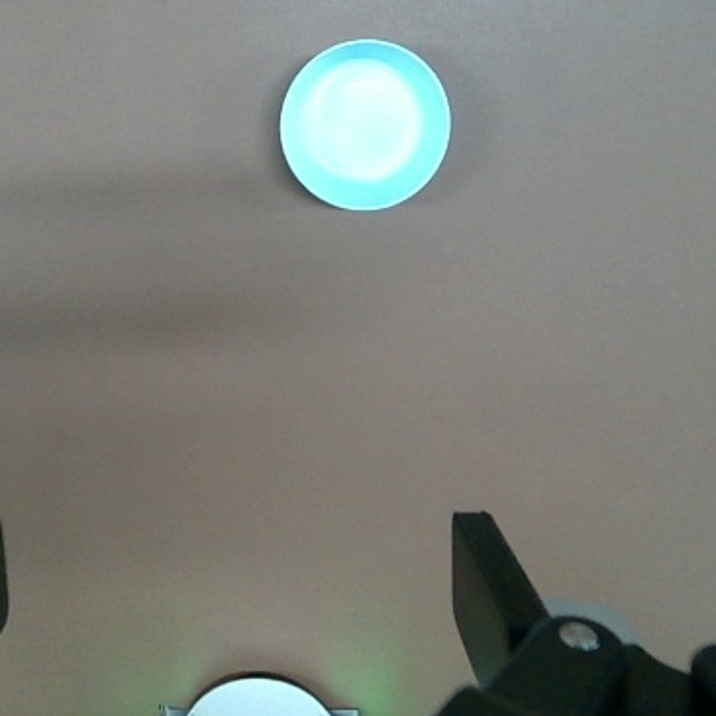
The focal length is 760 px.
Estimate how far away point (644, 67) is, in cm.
56.1
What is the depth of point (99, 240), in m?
0.61
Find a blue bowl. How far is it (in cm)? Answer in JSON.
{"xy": [363, 120], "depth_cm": 57.6}
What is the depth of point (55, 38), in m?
0.58
